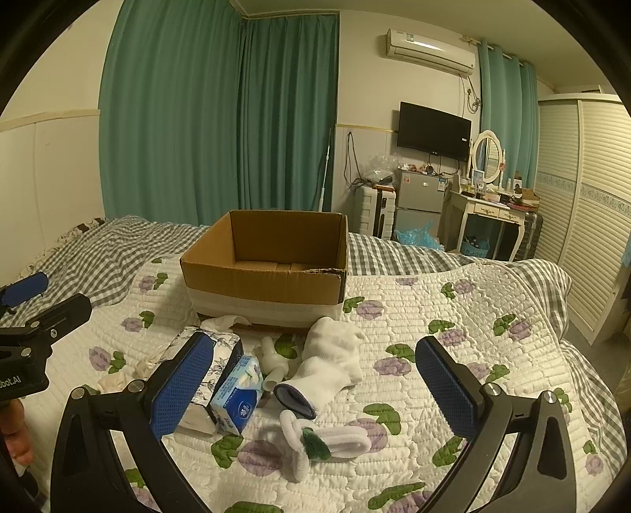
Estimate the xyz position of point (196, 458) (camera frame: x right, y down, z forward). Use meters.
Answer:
(-0.114, 0.188, 0.158)

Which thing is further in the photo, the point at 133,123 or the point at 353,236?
the point at 133,123

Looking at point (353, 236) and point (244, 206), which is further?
point (244, 206)

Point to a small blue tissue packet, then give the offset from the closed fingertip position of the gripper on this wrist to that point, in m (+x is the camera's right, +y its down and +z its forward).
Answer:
[237, 395], offset (-0.070, 0.079, 0.057)

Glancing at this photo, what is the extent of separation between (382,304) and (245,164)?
203.5cm

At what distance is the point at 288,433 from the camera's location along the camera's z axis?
16.7cm

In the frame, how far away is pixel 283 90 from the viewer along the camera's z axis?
1751 millimetres

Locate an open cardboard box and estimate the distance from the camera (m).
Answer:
(268, 261), 0.463 m

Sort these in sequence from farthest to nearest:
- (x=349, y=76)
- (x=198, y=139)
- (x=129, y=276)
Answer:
(x=349, y=76) > (x=198, y=139) > (x=129, y=276)

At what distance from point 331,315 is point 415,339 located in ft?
0.437

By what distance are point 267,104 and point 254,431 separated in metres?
2.309

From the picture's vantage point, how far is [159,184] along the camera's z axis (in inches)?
42.27

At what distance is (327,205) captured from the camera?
2.155 metres

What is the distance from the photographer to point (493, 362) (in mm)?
234

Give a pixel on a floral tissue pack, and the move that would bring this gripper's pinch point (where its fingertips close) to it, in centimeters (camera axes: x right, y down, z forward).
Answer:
[221,347], offset (-10.0, 5.2, 10.6)

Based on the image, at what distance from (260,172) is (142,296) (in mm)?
1949

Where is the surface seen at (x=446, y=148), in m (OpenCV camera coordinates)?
(1.162, -1.020, 1.738)

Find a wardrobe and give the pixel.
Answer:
[592, 221]

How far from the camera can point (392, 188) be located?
167.9 cm

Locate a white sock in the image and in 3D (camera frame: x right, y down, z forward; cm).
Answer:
(331, 363), at (1.8, 10.5, 24.4)

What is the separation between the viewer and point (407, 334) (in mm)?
325

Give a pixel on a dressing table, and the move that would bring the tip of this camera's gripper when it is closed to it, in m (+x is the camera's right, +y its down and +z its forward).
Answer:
(493, 213), offset (1.474, -0.458, 1.448)

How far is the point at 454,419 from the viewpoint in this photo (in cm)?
6.1
